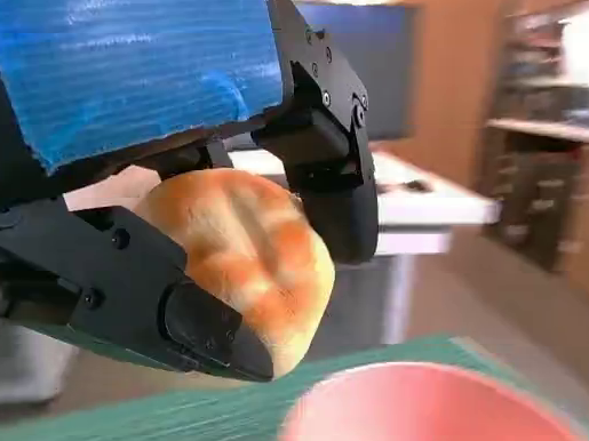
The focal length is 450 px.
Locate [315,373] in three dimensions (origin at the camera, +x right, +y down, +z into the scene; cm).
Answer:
(2.4, 17.6, 51.0)

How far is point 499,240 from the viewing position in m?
3.102

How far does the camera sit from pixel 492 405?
342mm

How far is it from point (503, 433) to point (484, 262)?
9.020 ft

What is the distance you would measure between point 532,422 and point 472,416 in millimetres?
43

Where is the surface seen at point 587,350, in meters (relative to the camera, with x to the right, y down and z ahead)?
(1.237, 0.549, 1.859)

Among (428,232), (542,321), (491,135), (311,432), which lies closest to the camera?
(311,432)

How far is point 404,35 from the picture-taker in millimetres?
1157

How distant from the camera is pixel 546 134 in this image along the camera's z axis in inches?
105.43

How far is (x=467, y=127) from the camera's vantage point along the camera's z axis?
3285 millimetres

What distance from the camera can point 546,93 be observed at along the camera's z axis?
287.7cm

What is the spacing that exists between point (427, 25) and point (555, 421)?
10.693 feet

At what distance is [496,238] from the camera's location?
10.246 feet

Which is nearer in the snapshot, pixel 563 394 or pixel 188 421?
pixel 188 421

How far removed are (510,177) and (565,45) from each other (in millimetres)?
873

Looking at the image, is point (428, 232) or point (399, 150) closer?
point (428, 232)

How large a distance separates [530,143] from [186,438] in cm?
304.9

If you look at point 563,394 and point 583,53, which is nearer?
point 563,394

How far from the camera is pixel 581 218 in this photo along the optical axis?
7.824ft

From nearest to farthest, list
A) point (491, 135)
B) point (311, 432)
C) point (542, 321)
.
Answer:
point (311, 432)
point (542, 321)
point (491, 135)

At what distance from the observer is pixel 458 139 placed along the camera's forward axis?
10.852ft

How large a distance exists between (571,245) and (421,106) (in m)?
1.386

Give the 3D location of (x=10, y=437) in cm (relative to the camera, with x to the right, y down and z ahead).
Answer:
(-25.1, 19.2, 38.5)
